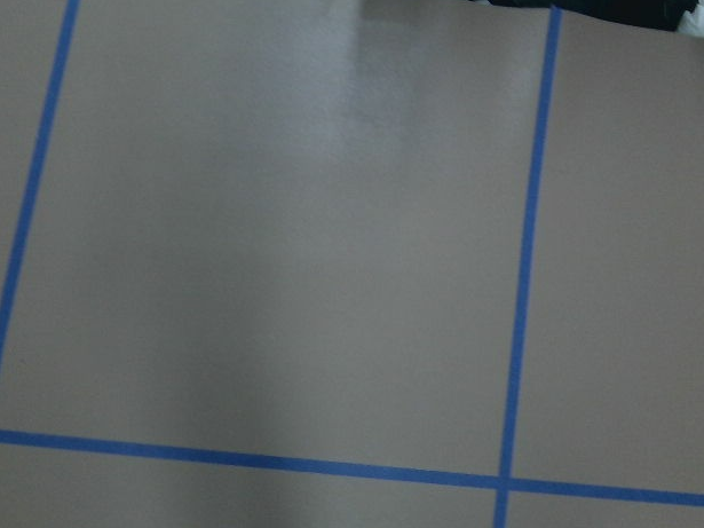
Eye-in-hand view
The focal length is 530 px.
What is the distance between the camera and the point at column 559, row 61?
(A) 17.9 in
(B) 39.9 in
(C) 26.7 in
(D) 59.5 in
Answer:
A
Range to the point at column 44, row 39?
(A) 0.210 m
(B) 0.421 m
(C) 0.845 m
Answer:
B
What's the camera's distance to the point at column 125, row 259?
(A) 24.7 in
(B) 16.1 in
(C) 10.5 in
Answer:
B
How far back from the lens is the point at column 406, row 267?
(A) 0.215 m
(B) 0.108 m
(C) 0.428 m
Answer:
C
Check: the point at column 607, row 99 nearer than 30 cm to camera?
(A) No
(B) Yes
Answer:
A
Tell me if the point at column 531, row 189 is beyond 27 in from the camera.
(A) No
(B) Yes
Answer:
A
